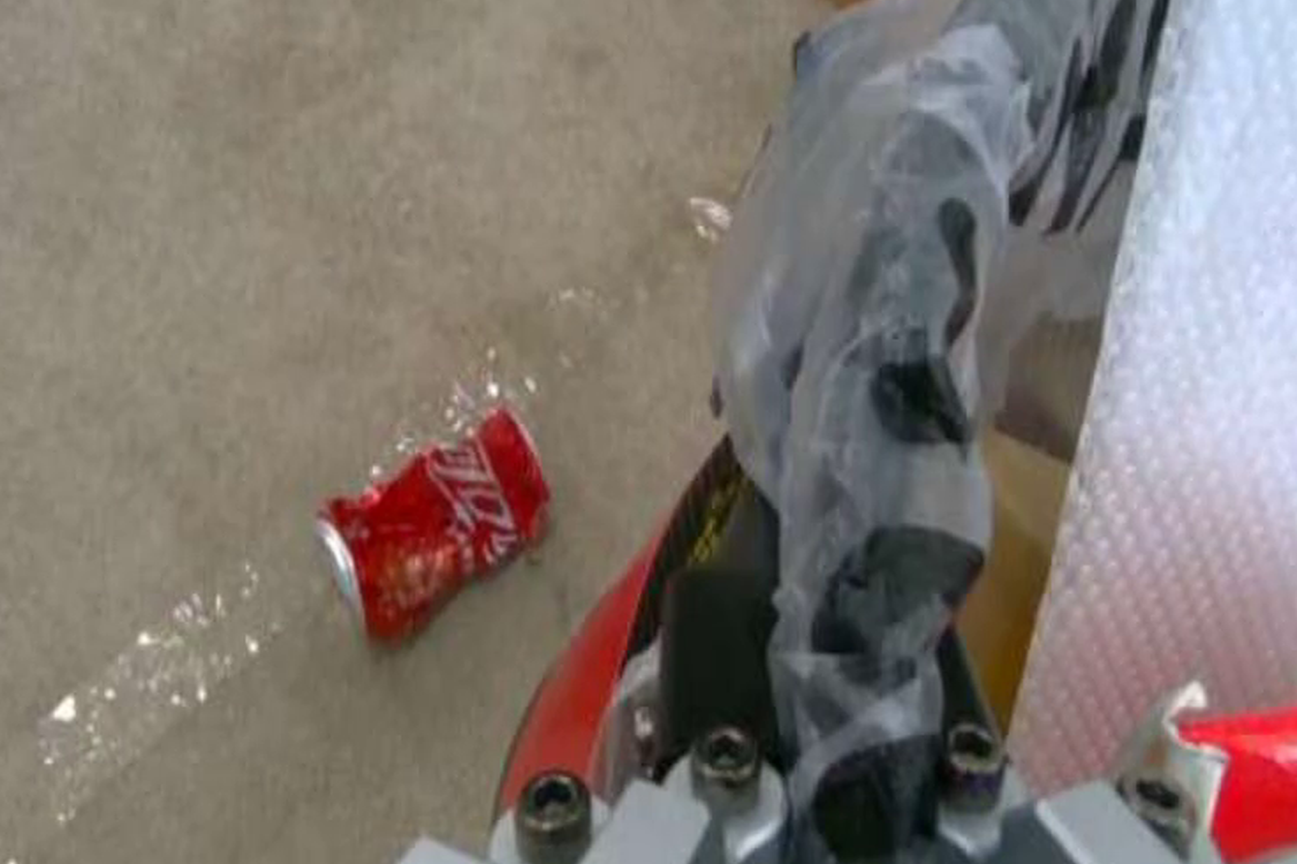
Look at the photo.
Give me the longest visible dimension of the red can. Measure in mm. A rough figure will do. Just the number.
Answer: 119
